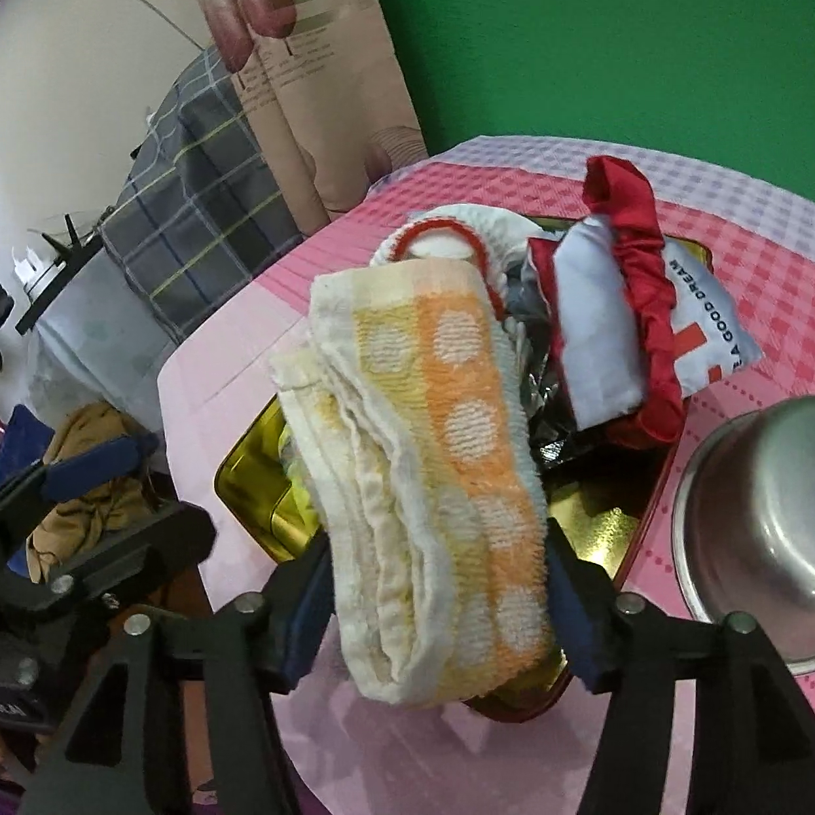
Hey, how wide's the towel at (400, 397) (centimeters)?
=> 5.8 cm
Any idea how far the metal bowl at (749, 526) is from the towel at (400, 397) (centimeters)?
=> 12.5 cm
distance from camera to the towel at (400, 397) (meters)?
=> 0.104 m
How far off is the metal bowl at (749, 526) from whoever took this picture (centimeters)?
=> 10.5 cm
